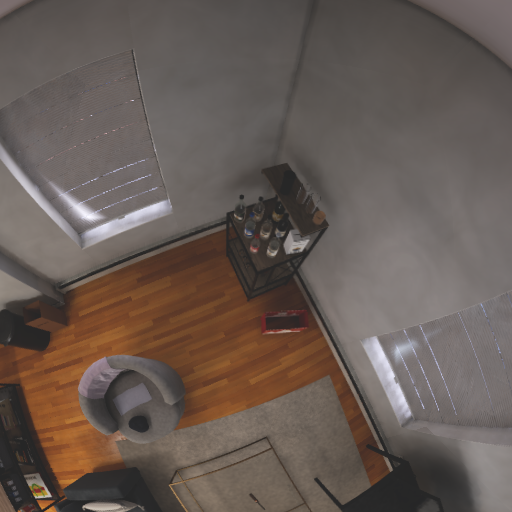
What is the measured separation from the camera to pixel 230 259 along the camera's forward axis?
2759 mm

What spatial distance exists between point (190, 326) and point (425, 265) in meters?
2.198

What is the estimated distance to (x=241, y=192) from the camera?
2551 mm

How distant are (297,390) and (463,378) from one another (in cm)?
163.9

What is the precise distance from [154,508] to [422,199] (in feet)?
10.954

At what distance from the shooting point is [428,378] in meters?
1.445

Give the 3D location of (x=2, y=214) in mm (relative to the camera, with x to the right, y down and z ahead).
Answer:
(-1883, -308, 1175)

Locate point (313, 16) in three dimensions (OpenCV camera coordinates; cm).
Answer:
(35.0, -145.7, 101.2)

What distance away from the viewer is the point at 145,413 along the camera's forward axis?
1695 mm

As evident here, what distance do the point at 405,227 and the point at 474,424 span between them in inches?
61.06

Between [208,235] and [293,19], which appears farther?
[208,235]

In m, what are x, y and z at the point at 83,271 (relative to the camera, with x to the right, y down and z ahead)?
(-1.935, 0.174, 2.368)

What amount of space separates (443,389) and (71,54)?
3.061 meters

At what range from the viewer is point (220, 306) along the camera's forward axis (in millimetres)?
2619

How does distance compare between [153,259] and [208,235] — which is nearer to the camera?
[153,259]

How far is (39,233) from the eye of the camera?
1.566 metres

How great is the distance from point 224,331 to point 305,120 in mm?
2092

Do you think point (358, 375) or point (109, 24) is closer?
point (109, 24)

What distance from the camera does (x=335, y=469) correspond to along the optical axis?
1.966m

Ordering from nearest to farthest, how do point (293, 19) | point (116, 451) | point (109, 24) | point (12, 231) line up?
point (109, 24) < point (293, 19) < point (12, 231) < point (116, 451)

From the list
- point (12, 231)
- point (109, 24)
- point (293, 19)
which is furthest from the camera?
point (12, 231)

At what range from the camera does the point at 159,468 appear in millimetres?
1809

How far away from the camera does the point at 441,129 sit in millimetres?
768
